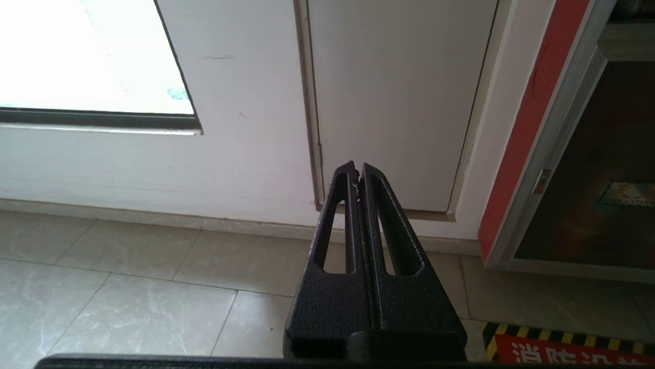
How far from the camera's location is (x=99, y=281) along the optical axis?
4.601 ft

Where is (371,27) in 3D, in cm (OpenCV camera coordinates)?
(12.0, -44.9, 93.2)

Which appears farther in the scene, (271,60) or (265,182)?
(265,182)

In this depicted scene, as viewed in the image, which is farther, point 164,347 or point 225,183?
point 225,183

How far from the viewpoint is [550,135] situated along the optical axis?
826mm

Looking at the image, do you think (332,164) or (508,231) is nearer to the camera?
(508,231)

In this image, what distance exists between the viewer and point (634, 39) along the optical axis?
668 mm

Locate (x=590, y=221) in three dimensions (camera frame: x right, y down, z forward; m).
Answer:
(0.769, 0.095, 0.979)

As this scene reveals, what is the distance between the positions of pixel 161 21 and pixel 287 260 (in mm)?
980

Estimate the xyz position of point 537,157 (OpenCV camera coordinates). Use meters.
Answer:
(0.543, -0.083, 0.868)

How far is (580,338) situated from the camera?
1133 mm

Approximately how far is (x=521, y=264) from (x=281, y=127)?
938 millimetres

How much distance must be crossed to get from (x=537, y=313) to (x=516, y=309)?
0.227ft

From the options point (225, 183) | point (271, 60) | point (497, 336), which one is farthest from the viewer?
point (225, 183)

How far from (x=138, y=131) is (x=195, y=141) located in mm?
235

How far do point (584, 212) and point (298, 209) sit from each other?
3.193 feet

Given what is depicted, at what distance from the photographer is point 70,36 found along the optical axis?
114.3 centimetres

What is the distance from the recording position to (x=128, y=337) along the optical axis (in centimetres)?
121.6

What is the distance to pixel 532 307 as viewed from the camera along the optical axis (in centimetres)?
121.9

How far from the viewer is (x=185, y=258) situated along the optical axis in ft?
4.794

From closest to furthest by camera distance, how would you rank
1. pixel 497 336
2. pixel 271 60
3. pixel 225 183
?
pixel 271 60 → pixel 497 336 → pixel 225 183

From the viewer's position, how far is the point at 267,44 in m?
0.982

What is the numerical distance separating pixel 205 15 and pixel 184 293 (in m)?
1.014
